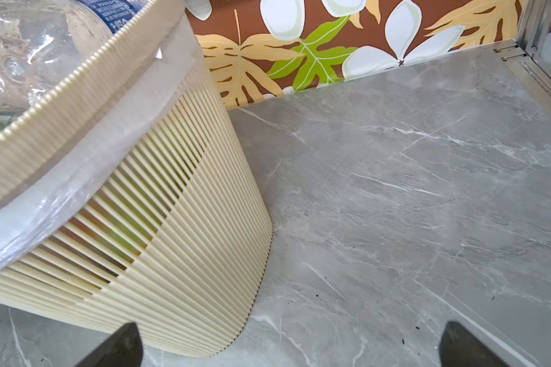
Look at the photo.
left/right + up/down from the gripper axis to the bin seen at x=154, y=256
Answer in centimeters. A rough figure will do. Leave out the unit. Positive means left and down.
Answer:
(+9, +6)
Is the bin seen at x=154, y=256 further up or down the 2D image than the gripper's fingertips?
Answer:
up
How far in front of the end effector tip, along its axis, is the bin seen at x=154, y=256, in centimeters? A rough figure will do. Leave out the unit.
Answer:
10
